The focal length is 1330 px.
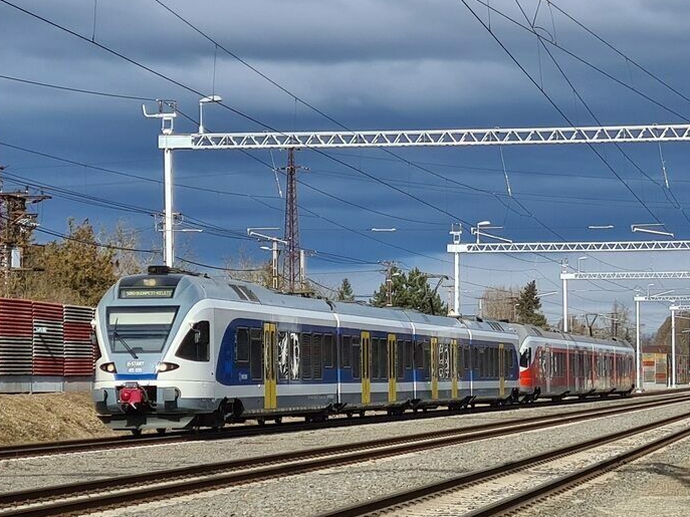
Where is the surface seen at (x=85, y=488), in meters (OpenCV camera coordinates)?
(-3.27, 2.90, 16.80)

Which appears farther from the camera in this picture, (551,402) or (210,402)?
(551,402)

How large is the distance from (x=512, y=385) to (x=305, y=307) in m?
22.5

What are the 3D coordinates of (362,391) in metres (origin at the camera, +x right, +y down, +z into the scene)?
(0.48, 3.73, 37.26)

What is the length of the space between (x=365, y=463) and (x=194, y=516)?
837 centimetres

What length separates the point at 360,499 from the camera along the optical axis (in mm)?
16935

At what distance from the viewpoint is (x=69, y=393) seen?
1509 inches

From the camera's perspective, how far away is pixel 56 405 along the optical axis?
35225 millimetres

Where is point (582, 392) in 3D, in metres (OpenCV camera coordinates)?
(11.91, 6.71, 66.39)

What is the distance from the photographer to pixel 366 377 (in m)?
37.6

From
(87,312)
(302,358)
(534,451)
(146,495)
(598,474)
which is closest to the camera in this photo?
(146,495)

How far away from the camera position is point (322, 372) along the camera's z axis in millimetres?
34161

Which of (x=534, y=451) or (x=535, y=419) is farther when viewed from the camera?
(x=535, y=419)

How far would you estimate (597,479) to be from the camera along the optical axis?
20.3m

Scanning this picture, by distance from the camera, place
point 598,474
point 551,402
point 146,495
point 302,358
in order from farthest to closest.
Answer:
1. point 551,402
2. point 302,358
3. point 598,474
4. point 146,495

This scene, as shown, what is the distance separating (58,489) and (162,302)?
1122cm

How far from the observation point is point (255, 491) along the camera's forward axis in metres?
17.6

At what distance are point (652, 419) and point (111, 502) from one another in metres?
29.8

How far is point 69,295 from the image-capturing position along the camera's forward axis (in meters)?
61.5

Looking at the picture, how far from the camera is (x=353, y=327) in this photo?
120 feet

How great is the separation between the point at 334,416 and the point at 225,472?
26207 mm

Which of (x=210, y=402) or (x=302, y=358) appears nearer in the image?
(x=210, y=402)

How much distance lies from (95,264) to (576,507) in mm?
61847
